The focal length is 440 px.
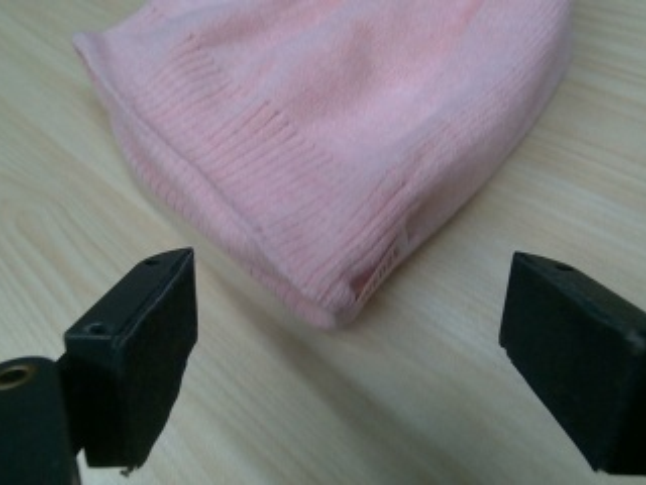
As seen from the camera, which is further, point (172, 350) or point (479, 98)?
point (479, 98)

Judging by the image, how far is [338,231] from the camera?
0.135 metres

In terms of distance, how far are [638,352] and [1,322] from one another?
0.647ft

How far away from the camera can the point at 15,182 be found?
0.657ft

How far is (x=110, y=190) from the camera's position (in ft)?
0.619

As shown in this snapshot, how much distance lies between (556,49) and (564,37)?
0.010m

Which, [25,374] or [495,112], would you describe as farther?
[495,112]

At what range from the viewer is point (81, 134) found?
210 mm

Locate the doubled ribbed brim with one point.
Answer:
[283,217]

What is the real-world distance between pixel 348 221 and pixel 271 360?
0.051 meters

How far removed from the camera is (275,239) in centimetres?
13.8

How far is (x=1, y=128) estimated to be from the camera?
222 millimetres

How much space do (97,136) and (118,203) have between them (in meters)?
0.047

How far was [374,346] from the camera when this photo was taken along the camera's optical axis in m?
0.139

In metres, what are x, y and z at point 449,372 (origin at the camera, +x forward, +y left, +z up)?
(0.132, -0.037, -0.039)

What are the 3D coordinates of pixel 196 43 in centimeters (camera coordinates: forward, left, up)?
(18.6, 5.4, 8.5)

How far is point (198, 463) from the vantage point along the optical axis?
129 millimetres

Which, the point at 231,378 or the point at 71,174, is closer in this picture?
the point at 231,378
